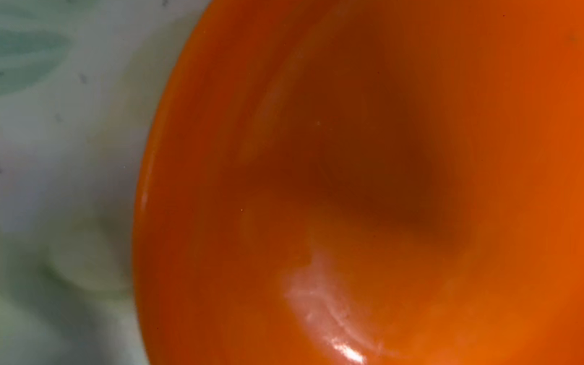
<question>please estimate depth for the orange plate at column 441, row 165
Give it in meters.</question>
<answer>0.11 meters or so.</answer>
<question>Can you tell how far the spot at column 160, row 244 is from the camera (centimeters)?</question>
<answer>I'd estimate 9 centimeters.</answer>
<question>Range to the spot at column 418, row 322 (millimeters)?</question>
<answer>Roughly 121 millimeters.</answer>
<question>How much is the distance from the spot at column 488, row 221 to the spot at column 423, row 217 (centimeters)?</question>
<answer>2 centimeters</answer>
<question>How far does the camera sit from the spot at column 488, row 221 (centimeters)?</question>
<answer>Around 12 centimeters.</answer>
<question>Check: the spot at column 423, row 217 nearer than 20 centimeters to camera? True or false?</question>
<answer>True</answer>
